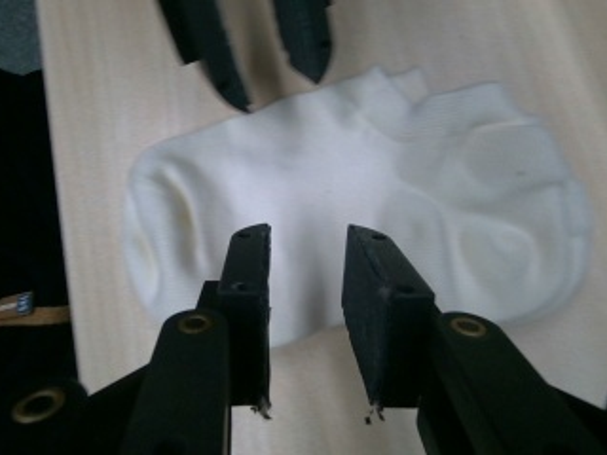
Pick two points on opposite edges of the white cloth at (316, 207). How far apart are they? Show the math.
True size ≈ 16.3 cm
Edge pixels: (126, 226), (576, 182)
Apparent size = √((576 - 126)² + (226 - 182)²) = 452 px
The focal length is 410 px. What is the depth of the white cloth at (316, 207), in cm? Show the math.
Distance from the camera = focal length · true size / apparent size = 410 · 16.3 / 452 = 14.8 cm
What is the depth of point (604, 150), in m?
0.142
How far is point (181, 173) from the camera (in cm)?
16.2
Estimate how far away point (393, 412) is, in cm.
13.7
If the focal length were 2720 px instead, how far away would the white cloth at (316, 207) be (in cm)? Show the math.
Distance from the camera = focal length · true size / apparent size = 2720 · 16.3 / 452 = 98.1 cm
